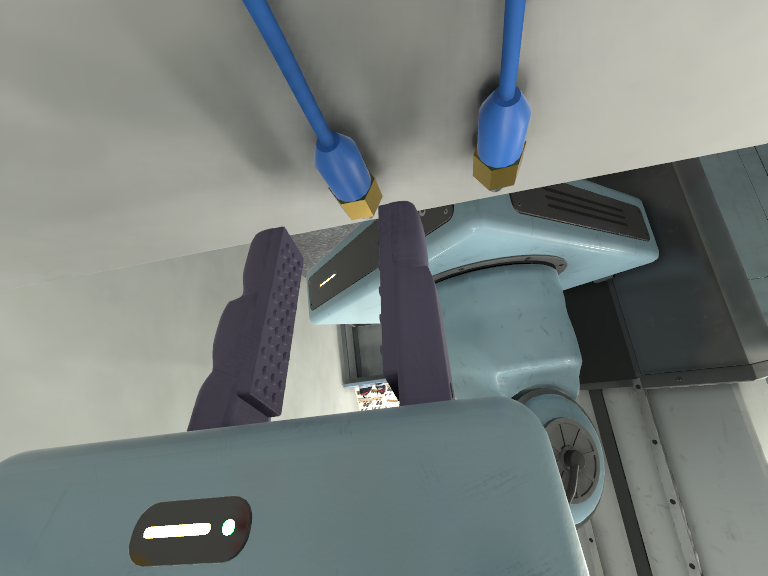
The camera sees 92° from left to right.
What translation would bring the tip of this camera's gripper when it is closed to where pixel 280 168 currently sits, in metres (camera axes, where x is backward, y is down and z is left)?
(-0.007, -0.020, 0.034)

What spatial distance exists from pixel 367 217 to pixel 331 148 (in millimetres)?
42

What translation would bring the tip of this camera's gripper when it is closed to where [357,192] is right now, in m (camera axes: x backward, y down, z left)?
(-0.001, -0.011, 0.008)

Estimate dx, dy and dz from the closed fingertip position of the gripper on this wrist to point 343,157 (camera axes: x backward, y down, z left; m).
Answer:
(0.013, -0.017, 0.011)

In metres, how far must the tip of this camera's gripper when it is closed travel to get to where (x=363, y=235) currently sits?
0.273

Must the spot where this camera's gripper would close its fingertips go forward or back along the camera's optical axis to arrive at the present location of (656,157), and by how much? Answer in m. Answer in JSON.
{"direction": "forward", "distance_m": 0.033}

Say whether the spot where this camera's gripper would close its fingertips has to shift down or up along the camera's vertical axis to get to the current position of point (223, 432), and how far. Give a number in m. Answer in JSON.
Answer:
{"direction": "down", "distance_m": 0.045}

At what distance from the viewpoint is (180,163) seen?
11.6cm

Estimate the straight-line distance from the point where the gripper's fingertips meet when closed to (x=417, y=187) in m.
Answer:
0.040

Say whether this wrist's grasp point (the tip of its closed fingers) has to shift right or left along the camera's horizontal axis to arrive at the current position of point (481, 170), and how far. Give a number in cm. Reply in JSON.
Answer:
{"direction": "right", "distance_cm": 3.2}

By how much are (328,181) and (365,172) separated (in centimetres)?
1.2

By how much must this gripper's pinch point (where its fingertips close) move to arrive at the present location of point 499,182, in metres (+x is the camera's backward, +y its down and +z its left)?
(-0.004, -0.015, -0.038)

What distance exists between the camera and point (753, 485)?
1.154ft

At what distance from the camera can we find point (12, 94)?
85mm

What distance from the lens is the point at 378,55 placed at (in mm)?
88

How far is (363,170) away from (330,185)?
1.1cm

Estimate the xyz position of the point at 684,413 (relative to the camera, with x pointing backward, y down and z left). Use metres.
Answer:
(-0.398, 0.134, -0.321)

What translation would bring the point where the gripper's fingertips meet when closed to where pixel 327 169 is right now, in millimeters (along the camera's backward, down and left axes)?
(11, -14, 15)

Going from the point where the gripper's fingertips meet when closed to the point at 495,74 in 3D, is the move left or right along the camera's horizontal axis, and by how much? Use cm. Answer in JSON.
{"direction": "right", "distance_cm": 3.0}

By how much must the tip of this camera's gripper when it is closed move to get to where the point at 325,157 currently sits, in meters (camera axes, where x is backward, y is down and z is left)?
(0.014, -0.017, 0.016)
